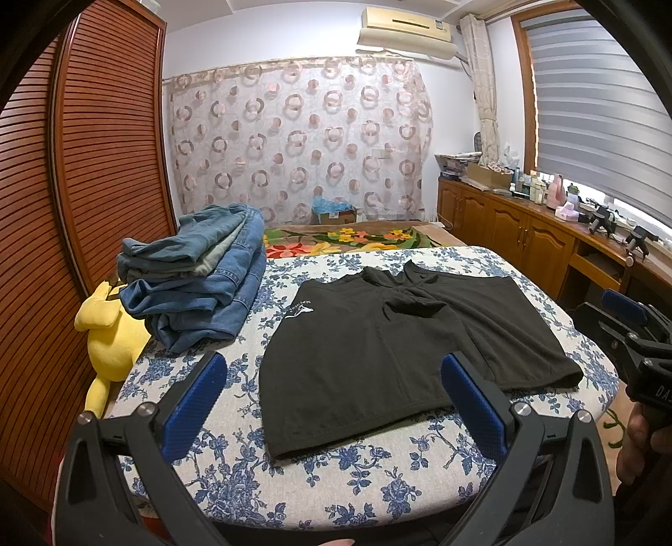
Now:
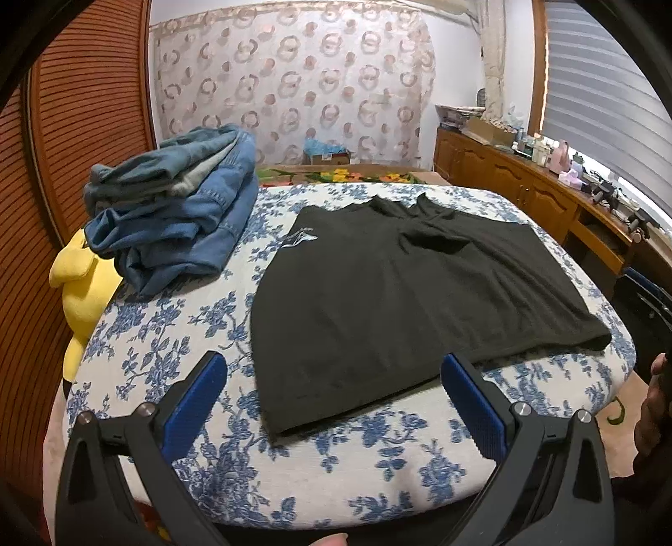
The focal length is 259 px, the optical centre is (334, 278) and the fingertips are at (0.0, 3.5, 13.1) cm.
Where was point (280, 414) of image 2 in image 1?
[279, 444]
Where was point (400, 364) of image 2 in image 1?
[373, 411]
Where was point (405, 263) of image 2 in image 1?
[387, 328]
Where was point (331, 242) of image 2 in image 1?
[325, 313]
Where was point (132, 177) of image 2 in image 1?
[161, 256]
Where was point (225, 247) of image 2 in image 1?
[239, 317]
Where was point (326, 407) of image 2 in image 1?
[313, 440]
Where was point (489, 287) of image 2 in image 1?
[459, 345]
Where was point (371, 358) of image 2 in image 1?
[351, 407]
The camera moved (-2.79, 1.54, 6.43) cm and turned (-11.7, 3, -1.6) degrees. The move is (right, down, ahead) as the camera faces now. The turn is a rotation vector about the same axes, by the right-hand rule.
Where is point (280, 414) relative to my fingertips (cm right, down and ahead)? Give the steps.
Same point in image 1: (279, 444)
Lens distortion: too large to triangulate
Depth ≈ 14.1 cm
Right of the camera ≈ -3.3 cm
Down from the camera ≈ 8.3 cm
Offset = (right, down, depth) − fingertips = (-3.3, 8.3, 14.1) − (0.0, 3.5, 13.1) = (-3.3, 4.8, 1.0) cm
If I closed now, would that point be between the fingertips? no
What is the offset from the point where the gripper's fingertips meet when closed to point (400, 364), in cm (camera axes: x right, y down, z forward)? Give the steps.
Same point in image 1: (373, 411)
Lens distortion: large, but it has little effect on this depth
With the camera's turn undone = (373, 411) rotated by (11.7, -3, 1.6) degrees = (354, 350)
Shift in x = 354 − 400 = -46 px
Pixels from centre = 354 − 334 = 20 px
Depth = (focal length × move right − pixels from centre × move ahead) ÷ shift = (259 × (-2.79) − 20 × 6.43) ÷ (-46) = (-722.61 − 128.6) ÷ (-46) = -851.21 ÷ (-46) = 18.5 cm
Right of the camera ≈ 5.0 cm
Down from the camera ≈ 6.5 cm
Offset = (right, down, depth) − fingertips = (5.0, 6.5, 18.5) − (0.0, 3.5, 13.1) = (5.0, 3.0, 5.4) cm
If I closed now, would that point be between the fingertips? no
